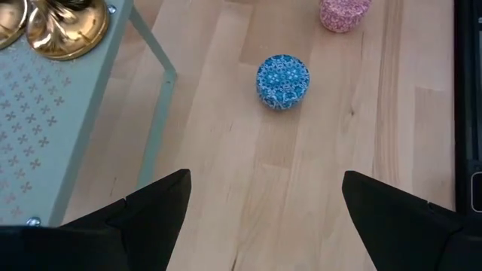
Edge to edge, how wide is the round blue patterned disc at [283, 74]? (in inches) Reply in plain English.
I'd say 2.4 inches.
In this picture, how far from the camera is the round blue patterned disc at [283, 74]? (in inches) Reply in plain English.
Approximately 11.4 inches.
